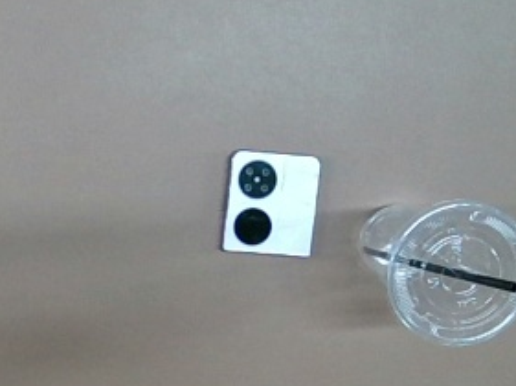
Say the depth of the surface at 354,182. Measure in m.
Around 0.625 meters
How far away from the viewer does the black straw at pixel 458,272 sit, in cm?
Around 50.0 centimeters
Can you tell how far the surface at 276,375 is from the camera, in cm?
Around 63.4 centimeters
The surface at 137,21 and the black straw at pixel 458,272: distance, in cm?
Around 31.6 centimeters
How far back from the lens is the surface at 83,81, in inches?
Around 23.1 inches
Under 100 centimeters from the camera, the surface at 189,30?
Yes
